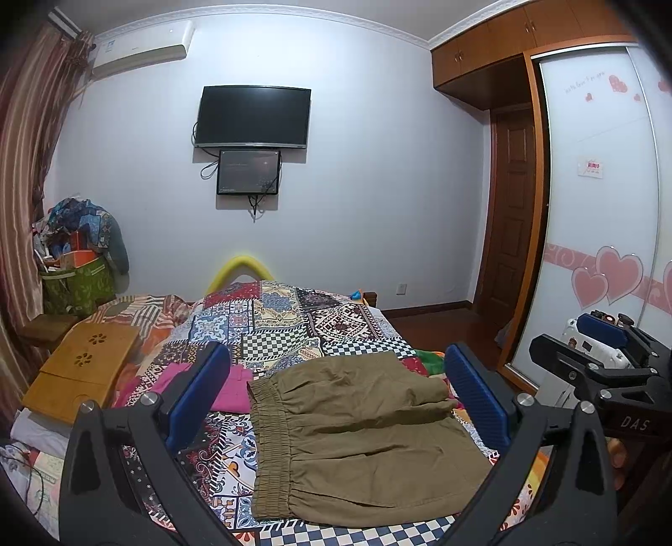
Checking: how far is the point at (337, 490) from the point at (360, 80)? I need it in cm. Answer in JSON.
Answer: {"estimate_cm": 214}
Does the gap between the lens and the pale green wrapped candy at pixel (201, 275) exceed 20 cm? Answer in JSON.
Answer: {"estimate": null}
Camera distance of the point at (551, 276)? I need it in cm. Answer in JSON.
Answer: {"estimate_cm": 102}
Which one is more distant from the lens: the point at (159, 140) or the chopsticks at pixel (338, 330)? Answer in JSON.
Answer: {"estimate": null}
please estimate depth for the olive-brown cotton pants at pixel (357, 437)
I need it in cm. Answer in JSON.
Answer: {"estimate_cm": 38}
